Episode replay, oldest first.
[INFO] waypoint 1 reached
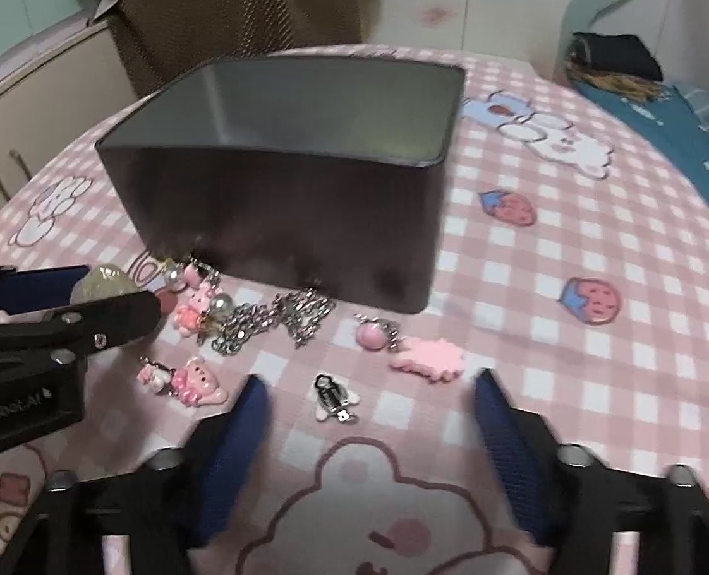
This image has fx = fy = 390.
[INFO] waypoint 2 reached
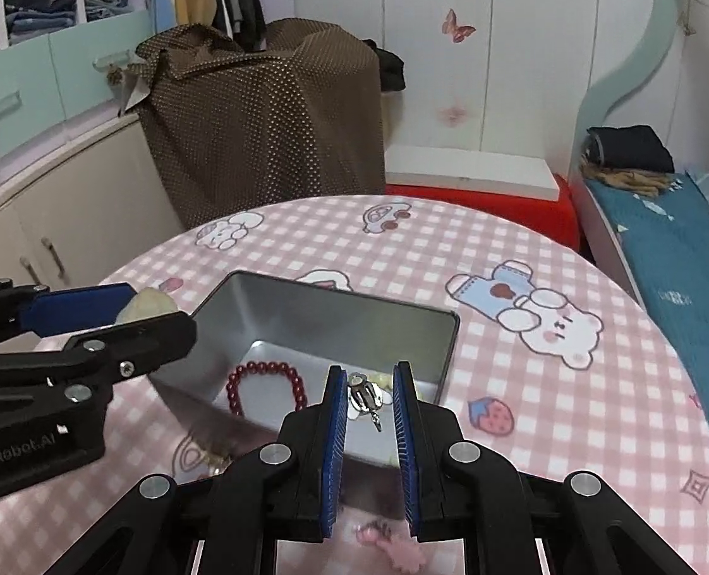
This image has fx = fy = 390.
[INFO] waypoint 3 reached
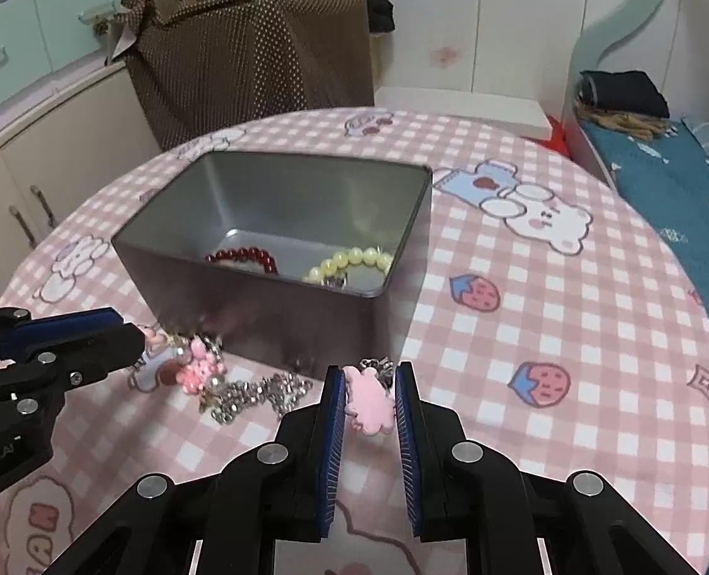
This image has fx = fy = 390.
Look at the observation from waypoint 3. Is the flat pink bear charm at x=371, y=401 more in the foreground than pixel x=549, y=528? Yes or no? no
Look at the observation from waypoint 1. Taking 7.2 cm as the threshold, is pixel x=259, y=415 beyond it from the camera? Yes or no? yes
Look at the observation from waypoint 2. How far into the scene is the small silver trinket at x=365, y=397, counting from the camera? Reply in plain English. I'd estimate 23.6 cm.
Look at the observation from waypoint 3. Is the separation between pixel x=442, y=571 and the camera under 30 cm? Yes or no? yes
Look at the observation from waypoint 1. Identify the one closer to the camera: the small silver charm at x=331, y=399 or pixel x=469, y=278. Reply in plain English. Looks like the small silver charm at x=331, y=399.
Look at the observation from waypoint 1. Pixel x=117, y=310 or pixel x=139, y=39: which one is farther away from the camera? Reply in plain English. Pixel x=139, y=39 is more distant.
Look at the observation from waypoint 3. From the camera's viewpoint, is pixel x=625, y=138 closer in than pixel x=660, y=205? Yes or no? no
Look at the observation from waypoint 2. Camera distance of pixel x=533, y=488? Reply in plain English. Depth: 6.6 cm.
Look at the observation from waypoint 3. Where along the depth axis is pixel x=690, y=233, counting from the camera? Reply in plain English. It's 66.1 cm away.
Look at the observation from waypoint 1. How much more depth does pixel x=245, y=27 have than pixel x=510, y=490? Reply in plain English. Depth difference is 57.6 cm.
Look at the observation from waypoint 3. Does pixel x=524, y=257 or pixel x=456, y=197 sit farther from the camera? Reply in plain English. Farther: pixel x=456, y=197
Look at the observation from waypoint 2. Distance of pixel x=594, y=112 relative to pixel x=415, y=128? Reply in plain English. About 72.7 cm, straight-line.
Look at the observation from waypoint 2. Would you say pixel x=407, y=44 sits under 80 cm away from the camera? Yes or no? no
